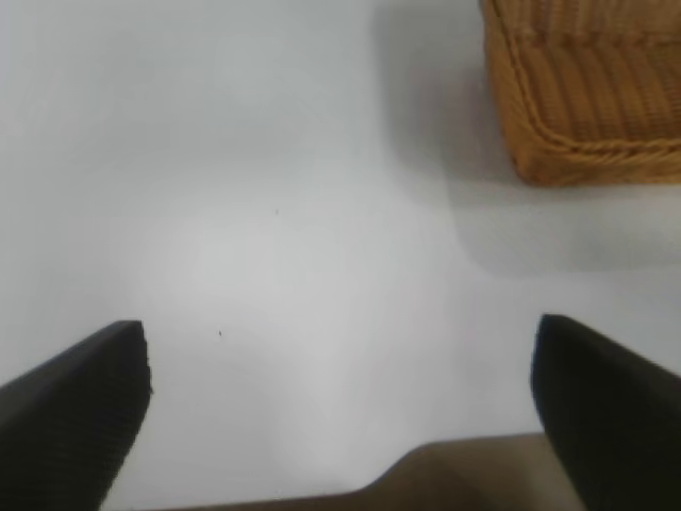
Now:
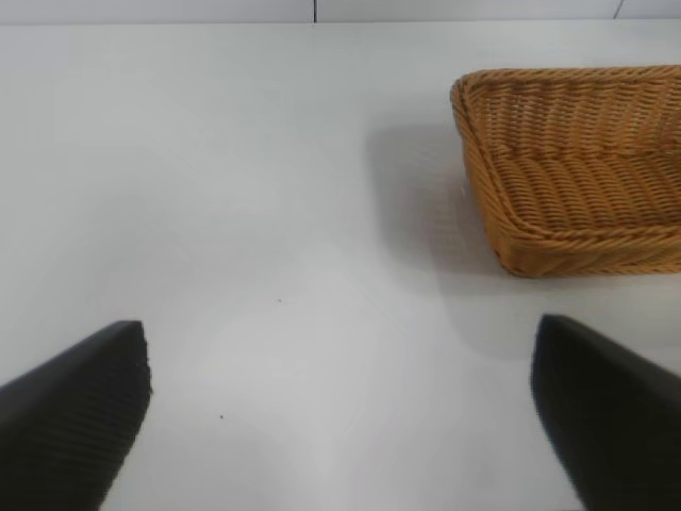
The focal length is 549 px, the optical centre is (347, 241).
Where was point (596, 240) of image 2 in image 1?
[628, 153]
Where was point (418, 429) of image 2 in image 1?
[421, 346]
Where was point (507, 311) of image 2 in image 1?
[519, 223]
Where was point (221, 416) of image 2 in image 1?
[220, 332]
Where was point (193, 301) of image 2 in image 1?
[184, 209]
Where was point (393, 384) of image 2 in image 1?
[396, 300]
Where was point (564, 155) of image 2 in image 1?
[596, 42]
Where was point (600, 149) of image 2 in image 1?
[637, 35]
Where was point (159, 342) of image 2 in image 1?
[150, 253]
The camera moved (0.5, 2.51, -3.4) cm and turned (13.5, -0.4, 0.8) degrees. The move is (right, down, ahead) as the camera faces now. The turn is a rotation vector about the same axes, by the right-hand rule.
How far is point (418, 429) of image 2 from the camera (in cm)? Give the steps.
Same point in image 1: (421, 346)
Lens distortion: small
Corrected for the turn = (421, 346) rotated by (-13.5, 0.4, -0.8) degrees = (433, 488)
Parallax in y = 488 - 429 = 59 px
Pixels from centre = 488 - 241 = 247 px
Depth = (focal length * move down - pixels from centre * move ahead) / parallax = (549 * 2.51 - 247 * (-3.4)) / 59 = (1377.99 - (-839.8)) / 59 = 2217.79 / 59 = 37.6 cm
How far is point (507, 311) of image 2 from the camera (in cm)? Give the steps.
Same point in image 1: (519, 223)
Lens distortion: small
Corrected for the turn = (519, 223) rotated by (-13.5, 0.4, -0.8) degrees = (527, 352)
Parallax in y = 352 - 311 = 41 px
Pixels from centre = 352 - 241 = 111 px
Depth = (focal length * move down - pixels from centre * move ahead) / parallax = (549 * 2.51 - 111 * (-3.4)) / 41 = (1377.99 - (-377.4)) / 41 = 1755.39 / 41 = 42.8 cm
